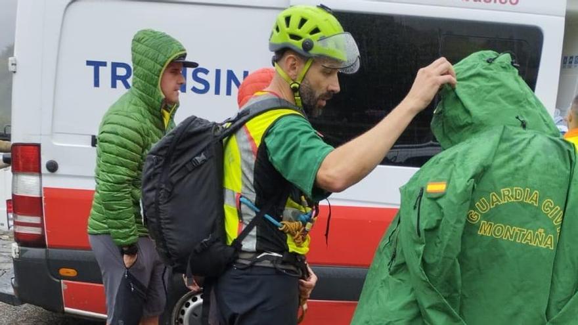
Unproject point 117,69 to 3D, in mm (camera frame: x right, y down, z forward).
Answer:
(-988, -533, 3369)

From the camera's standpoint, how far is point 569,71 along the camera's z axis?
4.43 m

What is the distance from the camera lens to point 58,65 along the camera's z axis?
11.0 ft

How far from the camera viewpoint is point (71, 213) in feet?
11.4

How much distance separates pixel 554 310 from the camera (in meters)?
1.49

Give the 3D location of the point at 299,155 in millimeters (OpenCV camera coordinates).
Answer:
(28, -20, 1617)

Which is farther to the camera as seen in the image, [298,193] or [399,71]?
[399,71]

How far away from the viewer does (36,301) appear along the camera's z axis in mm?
3582

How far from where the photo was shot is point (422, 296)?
1.46 meters

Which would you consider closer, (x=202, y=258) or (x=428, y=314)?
(x=428, y=314)

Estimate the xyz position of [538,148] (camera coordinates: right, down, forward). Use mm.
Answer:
(619, -34, 1449)

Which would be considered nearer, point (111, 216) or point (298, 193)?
point (298, 193)

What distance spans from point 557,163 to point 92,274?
2892mm

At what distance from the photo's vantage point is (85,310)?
3.62m

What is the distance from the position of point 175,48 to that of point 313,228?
4.29 ft

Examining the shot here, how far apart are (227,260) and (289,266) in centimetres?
20

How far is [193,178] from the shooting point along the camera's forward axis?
1831 mm

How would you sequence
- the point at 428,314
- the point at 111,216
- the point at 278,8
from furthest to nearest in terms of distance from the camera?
1. the point at 278,8
2. the point at 111,216
3. the point at 428,314

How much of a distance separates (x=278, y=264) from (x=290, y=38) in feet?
2.30

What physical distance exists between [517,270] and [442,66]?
1.82 ft

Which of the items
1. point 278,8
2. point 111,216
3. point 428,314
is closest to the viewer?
point 428,314

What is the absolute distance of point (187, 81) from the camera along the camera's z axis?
3.39 meters

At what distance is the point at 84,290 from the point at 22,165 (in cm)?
84
